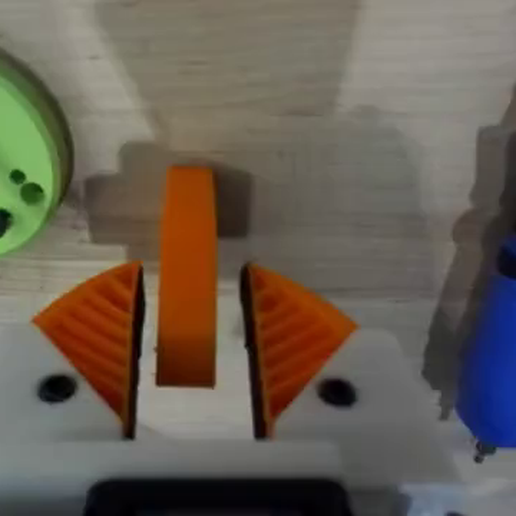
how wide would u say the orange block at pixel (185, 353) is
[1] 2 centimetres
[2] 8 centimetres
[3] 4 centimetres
[1]

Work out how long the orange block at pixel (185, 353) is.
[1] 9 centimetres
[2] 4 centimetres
[1]

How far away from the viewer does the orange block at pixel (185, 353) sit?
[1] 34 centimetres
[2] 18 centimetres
[2]

